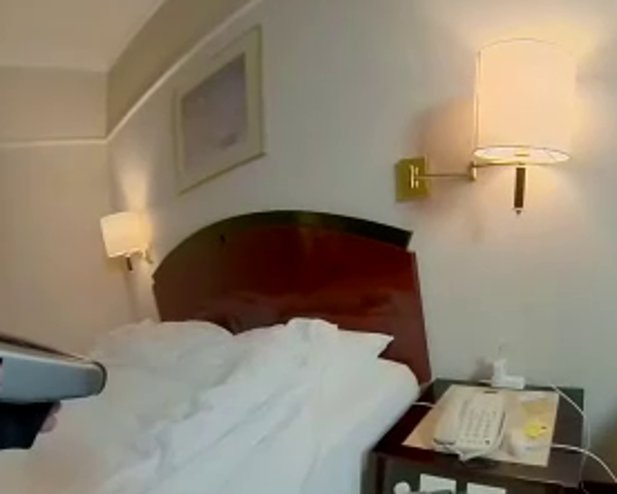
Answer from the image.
From the viewpoint, the point at x=318, y=117 is farther than the point at x=410, y=215 by approximately 23.9 cm.
The distance from the camera to the point at x=591, y=343 is 69.5 cm.
The depth of the point at x=454, y=349 is 100.7 cm.
The point at x=320, y=260 lies at roughly 134.5 cm from the camera.
The camera sees the point at x=399, y=278 at a depth of 111.5 cm.
